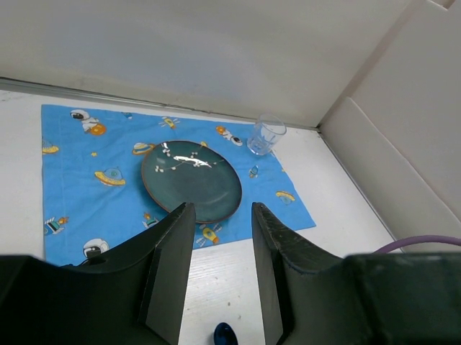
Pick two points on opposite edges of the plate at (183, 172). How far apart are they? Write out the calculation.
Physical size ≈ 21.2 cm
Edges: (143, 162), (241, 199)
Size in the image = √((241 - 143)² + (199 - 162)²) = 105 px
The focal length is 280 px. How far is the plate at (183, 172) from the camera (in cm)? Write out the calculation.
Depth = focal length · physical size / size in the image = 280 · 21.2 / 105 = 56.5 cm
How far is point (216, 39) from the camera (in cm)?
66.2
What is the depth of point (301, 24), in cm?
71.3
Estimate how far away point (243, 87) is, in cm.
80.3
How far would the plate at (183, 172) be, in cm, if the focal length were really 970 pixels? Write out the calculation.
Depth = focal length · physical size / size in the image = 970 · 21.2 / 105 = 195.8 cm
